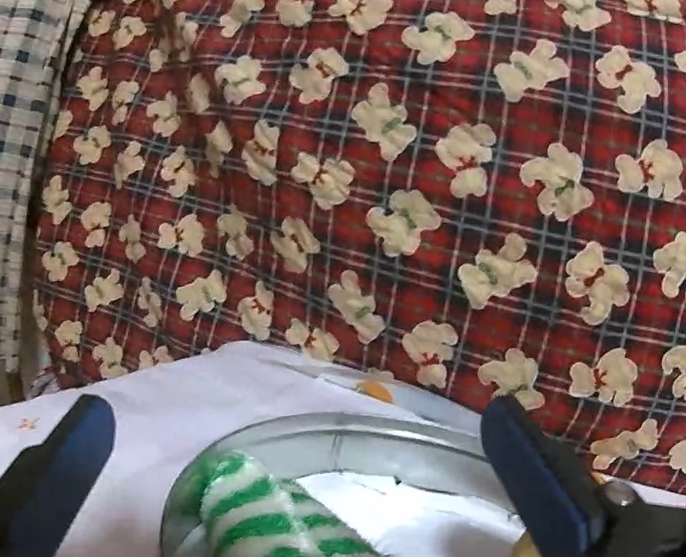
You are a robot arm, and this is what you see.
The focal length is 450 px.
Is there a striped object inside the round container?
Yes, a striped fuzzy object is in it.
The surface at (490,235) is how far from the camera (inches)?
16.5
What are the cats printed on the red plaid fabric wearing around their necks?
The animals on the fabric are teddy bears rather than cats, and they have small red or green bows.
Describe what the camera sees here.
A plaid fabric with a teddy bear print fills most of the view, with a bit of checked cloth at the left edge. Below it, a round metallic container holding a green and white striped item sits on a pale surface. Two dark gripper fingers show at the lower left and lower right.
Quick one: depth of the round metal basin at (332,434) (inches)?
11.8
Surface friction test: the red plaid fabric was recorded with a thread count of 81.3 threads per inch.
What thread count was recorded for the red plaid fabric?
81.3 threads per inch
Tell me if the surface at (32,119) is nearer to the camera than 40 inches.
yes
